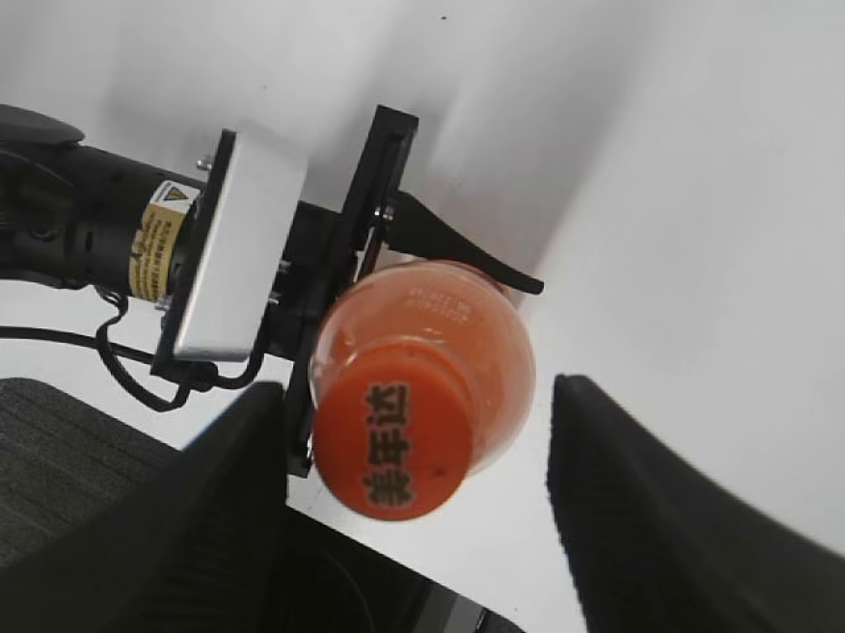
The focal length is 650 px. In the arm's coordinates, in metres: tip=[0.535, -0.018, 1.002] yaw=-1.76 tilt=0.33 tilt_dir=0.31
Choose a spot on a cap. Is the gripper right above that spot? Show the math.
Cap: pixel (392, 449)
Where the gripper would land: (419, 428)
Error right in the picture: about -0.003 m
Error up in the picture: about -0.001 m
Picture right, in the arm's axes = (cos(yaw), sin(yaw)) = (cos(-1.76), sin(-1.76)) = (-0.188, -0.982)
Picture up, in the arm's axes = (-sin(yaw), cos(yaw)) = (0.982, -0.188)
Move = error right * picture right + error up * picture up = -0.003 * (-0.188, -0.982) + (-0.001) * (0.982, -0.188) = (0.000, 0.003) m
Target = tip + move = (0.535, -0.018) + (0.000, 0.003) = (0.535, -0.015) m
Distance to move = sqrt(0.000^2 + 0.003^2) = 0.003 m
Lined up (within 0.02 m)? 0.003 < 0.02, so yes
